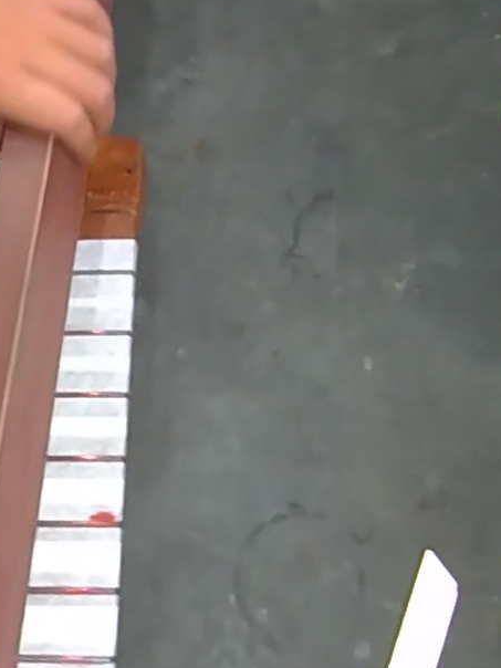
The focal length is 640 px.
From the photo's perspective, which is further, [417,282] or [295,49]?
[295,49]

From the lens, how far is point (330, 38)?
16.98 inches

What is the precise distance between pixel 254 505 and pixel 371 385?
0.289ft

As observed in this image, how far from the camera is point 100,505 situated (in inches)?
11.78

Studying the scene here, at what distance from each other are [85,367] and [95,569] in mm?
93

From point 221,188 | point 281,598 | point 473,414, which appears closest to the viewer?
point 281,598

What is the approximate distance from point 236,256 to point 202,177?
0.06m

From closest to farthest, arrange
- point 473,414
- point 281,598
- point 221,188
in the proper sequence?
point 281,598 → point 473,414 → point 221,188

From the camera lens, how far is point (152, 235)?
1.233ft

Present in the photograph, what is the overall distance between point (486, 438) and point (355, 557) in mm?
90

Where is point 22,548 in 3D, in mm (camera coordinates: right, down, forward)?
(-100, 93, 283)

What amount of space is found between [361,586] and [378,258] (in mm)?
174

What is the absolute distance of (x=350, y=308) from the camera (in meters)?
0.37

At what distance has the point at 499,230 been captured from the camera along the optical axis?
1.248ft

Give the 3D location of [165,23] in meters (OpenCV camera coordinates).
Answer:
(-0.060, -0.218, 0.434)

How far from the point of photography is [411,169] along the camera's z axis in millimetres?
397

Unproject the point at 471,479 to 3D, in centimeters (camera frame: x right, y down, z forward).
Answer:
(10.9, 7.1, 33.5)

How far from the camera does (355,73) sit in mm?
421

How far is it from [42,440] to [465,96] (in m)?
0.33

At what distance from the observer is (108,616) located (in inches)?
11.18

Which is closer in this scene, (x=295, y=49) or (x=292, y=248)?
(x=292, y=248)

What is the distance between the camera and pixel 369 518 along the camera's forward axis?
0.33 meters
